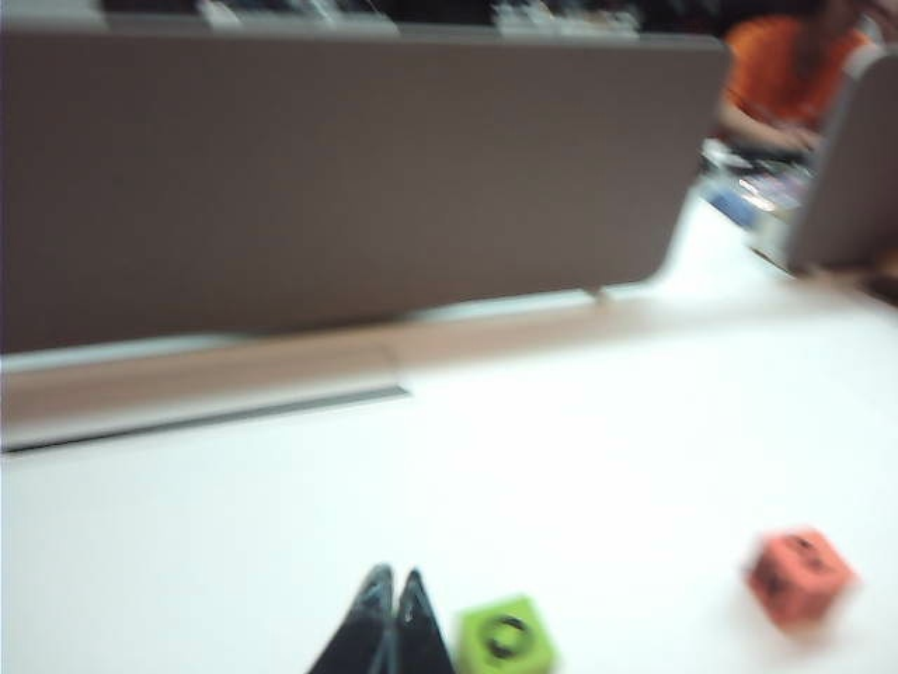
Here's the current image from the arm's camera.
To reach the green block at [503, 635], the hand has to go right.
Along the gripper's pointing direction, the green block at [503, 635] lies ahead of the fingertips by 20 cm.
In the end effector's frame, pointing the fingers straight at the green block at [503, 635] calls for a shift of 3 cm right and 29 cm down.
